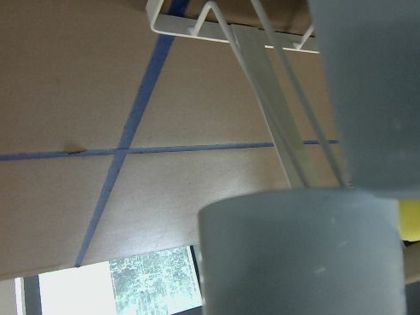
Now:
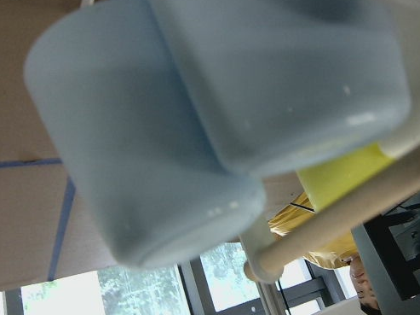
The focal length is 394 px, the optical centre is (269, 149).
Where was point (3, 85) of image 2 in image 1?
[59, 75]
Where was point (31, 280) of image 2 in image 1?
[58, 266]
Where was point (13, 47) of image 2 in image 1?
[74, 34]
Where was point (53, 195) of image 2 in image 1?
[92, 187]
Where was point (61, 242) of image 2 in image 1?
[93, 231]
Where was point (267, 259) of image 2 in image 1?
hidden
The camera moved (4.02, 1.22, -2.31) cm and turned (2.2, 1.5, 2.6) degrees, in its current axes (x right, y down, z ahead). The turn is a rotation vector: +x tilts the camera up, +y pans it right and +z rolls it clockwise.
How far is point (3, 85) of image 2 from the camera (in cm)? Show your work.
Match in image 1: (59, 75)
Lens distortion: small
Corrected for the turn = (59, 75) rotated by (-2.2, -1.5, -2.6) degrees = (44, 99)
Parallax in x = 44 - 3 = 41 px
Pixels from centre = 44 - 269 = -225 px
Depth = (focal length · move right - pixels from centre · move ahead) / parallax = (394 · 4.02 - (-225) · (-2.31)) / 41 = (1583.88 - 519.75) / 41 = 1064.13 / 41 = 26.0 cm
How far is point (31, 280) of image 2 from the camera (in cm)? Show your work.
Match in image 1: (58, 266)
Lens distortion: small
Corrected for the turn = (58, 266) rotated by (-2.2, -1.5, -2.6) degrees = (48, 295)
Parallax in x = 48 - 31 = 17 px
Pixels from centre = 48 - 269 = -221 px
Depth = (focal length · move right - pixels from centre · move ahead) / parallax = (394 · 4.02 - (-221) · (-2.31)) / 17 = (1583.88 - 510.51) / 17 = 1073.37 / 17 = 63.1 cm
